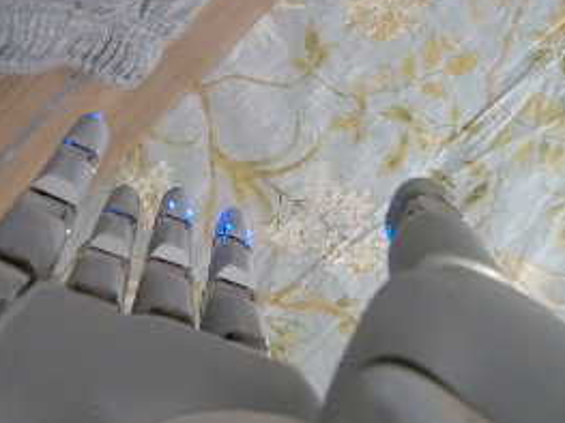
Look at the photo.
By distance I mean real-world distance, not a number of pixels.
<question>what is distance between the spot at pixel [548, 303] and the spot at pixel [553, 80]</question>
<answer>22.9 cm</answer>
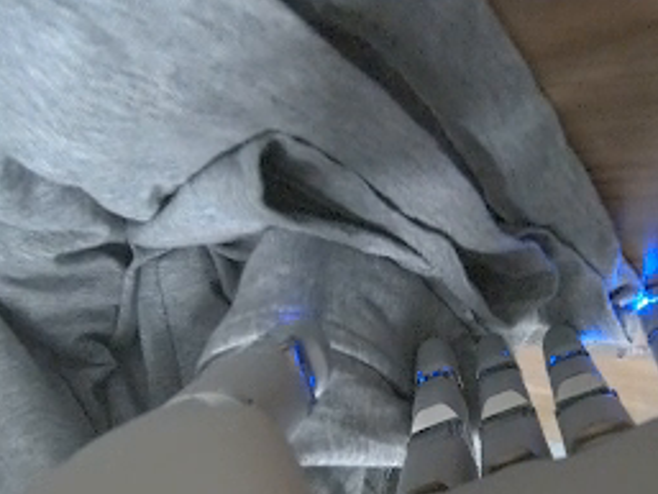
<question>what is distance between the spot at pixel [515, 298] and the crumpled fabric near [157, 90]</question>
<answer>9.7 cm</answer>
